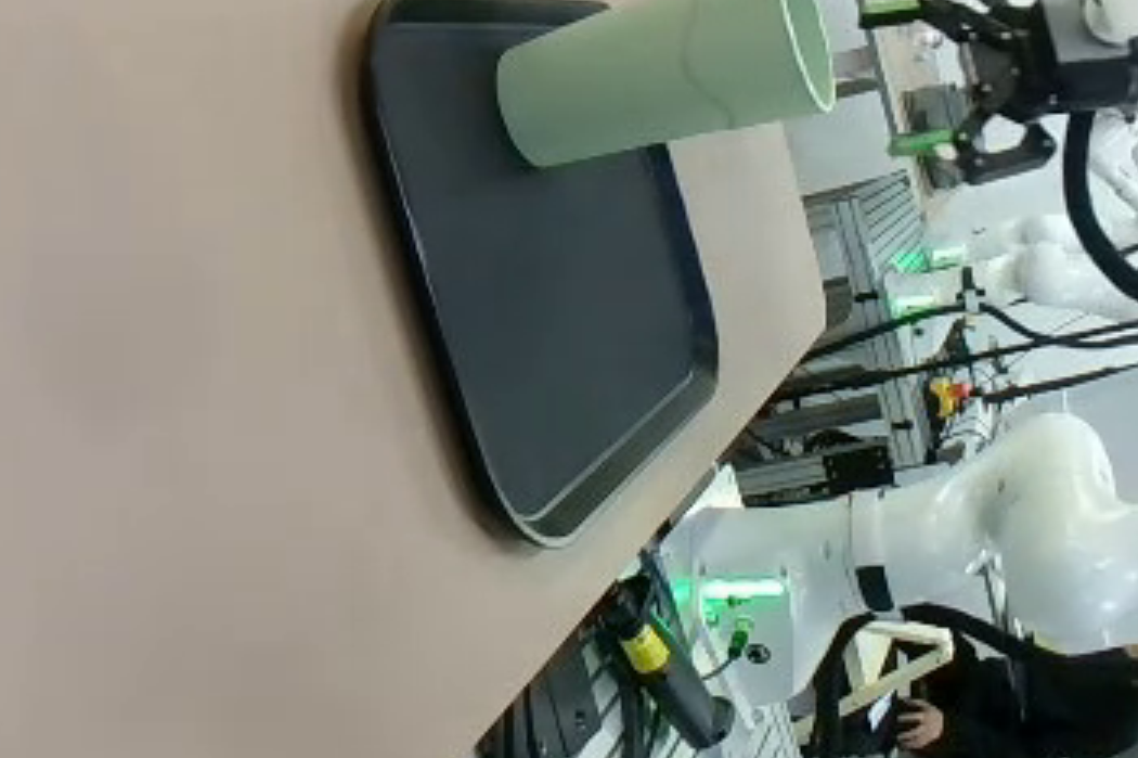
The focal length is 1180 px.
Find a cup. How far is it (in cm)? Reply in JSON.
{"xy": [729, 50], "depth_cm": 51.8}
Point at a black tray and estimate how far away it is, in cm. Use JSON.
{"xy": [564, 294], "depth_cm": 61.8}
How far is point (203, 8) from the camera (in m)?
0.366
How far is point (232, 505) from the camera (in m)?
0.345
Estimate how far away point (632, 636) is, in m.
0.868
